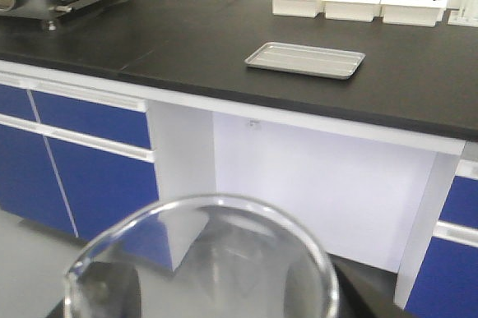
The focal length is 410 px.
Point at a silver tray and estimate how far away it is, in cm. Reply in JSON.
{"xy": [301, 59], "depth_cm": 92.3}
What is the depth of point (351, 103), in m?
0.753
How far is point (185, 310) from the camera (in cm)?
12.1
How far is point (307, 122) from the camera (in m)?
0.791
